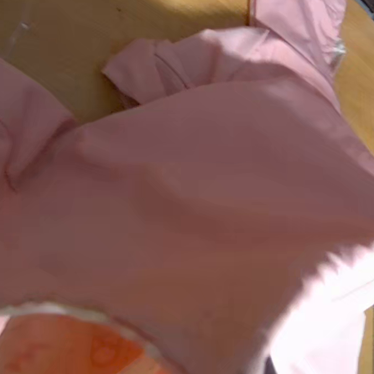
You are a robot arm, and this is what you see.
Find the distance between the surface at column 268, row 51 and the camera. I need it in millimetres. Roughly 394 millimetres.
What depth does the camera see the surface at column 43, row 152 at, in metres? Its depth is about 0.274 metres.
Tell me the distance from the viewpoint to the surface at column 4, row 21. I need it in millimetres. Roughly 276 millimetres.
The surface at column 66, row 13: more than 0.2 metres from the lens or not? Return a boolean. True
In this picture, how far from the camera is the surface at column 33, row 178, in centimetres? The surface at column 33, row 178 sits about 26.4 centimetres away.
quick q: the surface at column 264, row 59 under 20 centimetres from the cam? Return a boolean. False
